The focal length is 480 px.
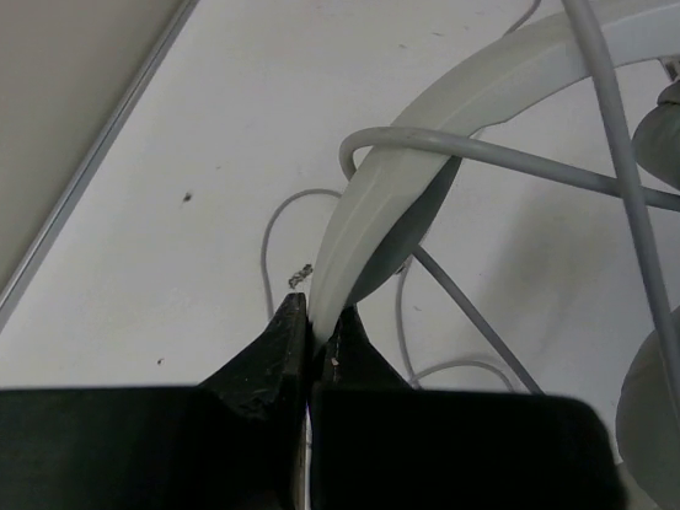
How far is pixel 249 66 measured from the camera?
0.558 meters

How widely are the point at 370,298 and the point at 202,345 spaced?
17.1cm

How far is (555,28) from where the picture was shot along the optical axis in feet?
0.300

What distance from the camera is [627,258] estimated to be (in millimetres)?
373

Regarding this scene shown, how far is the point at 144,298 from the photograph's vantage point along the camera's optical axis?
50.2 cm

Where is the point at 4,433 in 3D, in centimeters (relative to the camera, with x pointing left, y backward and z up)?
(2.3, -3.3, -1.2)

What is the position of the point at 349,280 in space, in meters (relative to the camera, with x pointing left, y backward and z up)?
(-0.002, -0.105, -0.006)

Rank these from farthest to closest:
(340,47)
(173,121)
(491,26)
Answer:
(173,121)
(340,47)
(491,26)

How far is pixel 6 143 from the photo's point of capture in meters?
0.530

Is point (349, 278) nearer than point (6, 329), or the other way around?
point (349, 278)

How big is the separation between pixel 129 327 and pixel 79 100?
0.962 feet

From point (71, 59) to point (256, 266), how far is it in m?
0.338

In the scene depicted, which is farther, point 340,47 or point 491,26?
point 340,47

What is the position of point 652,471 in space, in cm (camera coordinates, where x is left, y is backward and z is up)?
(-9.7, -14.7, -6.7)

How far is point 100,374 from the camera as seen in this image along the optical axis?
1.607 feet

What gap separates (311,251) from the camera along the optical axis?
0.459 meters

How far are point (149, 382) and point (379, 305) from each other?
239 millimetres

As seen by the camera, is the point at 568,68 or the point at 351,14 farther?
the point at 351,14

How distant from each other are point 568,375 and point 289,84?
0.399 meters

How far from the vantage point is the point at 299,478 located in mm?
90

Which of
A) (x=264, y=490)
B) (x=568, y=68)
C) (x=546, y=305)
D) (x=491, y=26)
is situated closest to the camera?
(x=264, y=490)

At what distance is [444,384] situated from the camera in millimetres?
386

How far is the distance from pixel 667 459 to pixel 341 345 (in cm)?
11.6
